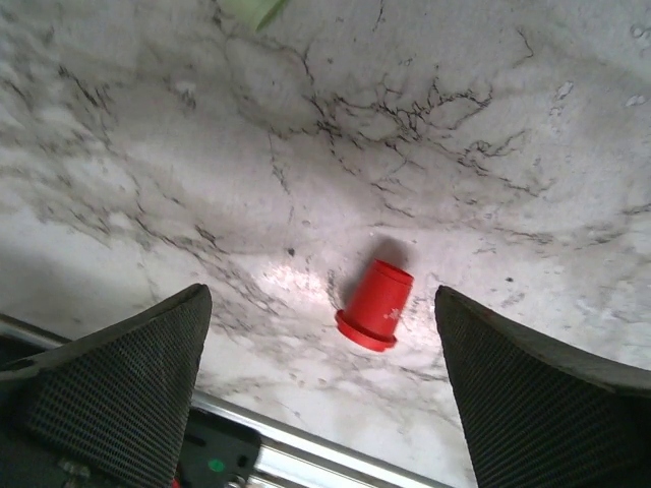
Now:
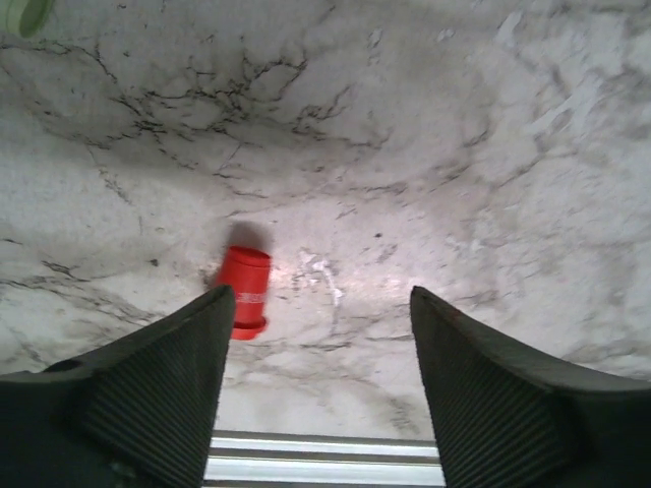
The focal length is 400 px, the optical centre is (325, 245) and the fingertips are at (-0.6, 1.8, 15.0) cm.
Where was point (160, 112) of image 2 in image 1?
[342, 117]
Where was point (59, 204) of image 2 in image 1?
[227, 179]
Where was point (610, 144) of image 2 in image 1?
out of view
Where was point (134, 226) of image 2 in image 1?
[285, 214]
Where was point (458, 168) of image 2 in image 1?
[611, 233]
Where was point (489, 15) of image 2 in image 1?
out of view
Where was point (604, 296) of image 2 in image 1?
out of view
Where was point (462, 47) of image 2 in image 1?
[648, 116]
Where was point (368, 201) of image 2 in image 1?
[510, 244]
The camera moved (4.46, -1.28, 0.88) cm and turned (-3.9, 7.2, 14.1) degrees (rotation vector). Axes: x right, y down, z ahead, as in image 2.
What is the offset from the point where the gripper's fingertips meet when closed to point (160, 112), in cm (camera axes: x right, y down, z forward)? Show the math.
Match in image 1: (342, 117)
Lens distortion: small
With the camera's turn undone = (342, 117) rotated by (3.9, -7.2, -14.1) degrees = (256, 91)
Parallax in x = 256 − 160 = 96 px
Pixels from centre = 256 − 325 = -69 px
Depth = (focal length × move right − pixels from centre × move ahead) / parallax = (400 × 4.46 − (-69) × 0.88) / 96 = (1784 − (-60.72)) / 96 = 1844.72 / 96 = 19.2 cm
Right of the camera = (x − centre x) × depth / focal length = (160 − 325) × 19.2 / 400 = -7.9 cm
Down from the camera = (y − centre y) × depth / focal length = (112 − 245) × 19.2 / 400 = -6.4 cm
From the fingertips = (right, down, depth) − fingertips = (-7.9, -6.4, 19.2) − (-0.6, 1.8, 15.0) = (-7.3, -8.2, 4.2) cm
Would the fingertips close on that exact spot? no
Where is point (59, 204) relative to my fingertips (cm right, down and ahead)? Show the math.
Match in image 1: (227, 179)
Lens distortion: small
With the camera's turn undone = (227, 179) rotated by (3.9, -7.2, -14.1) degrees = (153, 181)
Parallax in x = 153 − 59 = 94 px
Pixels from centre = 153 − 325 = -172 px
Depth = (focal length × move right − pixels from centre × move ahead) / parallax = (400 × 4.46 − (-172) × 0.88) / 94 = (1784 − (-151.36)) / 94 = 1935.36 / 94 = 20.6 cm
Right of the camera ≈ -13.9 cm
Down from the camera ≈ -2.1 cm
From the fingertips = (right, down, depth) − fingertips = (-13.9, -2.1, 20.6) − (-0.6, 1.8, 15.0) = (-13.3, -3.9, 5.6) cm
Would the fingertips close on that exact spot? no
